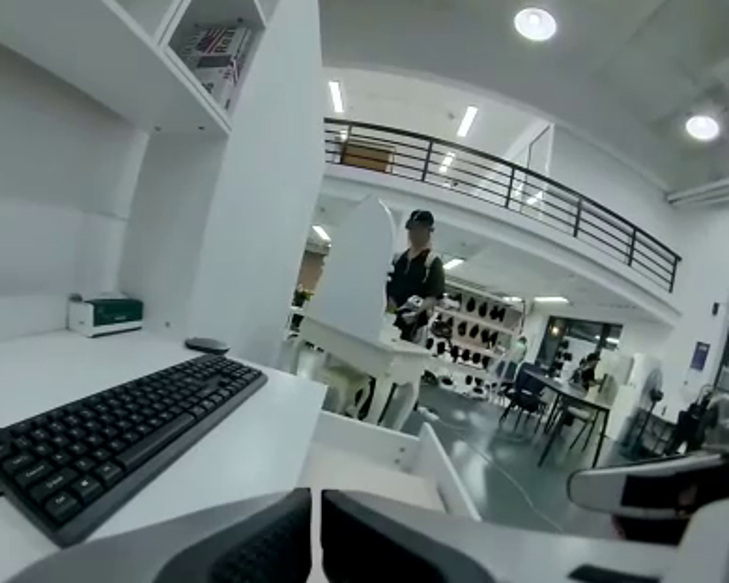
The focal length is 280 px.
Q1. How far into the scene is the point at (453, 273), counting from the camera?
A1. Approximately 5.73 meters

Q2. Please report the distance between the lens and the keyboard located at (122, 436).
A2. Approximately 0.18 meters

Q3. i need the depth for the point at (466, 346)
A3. Approximately 4.35 meters

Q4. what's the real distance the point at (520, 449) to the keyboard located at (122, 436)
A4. Approximately 3.59 meters

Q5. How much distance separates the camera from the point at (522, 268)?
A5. Approximately 4.77 meters

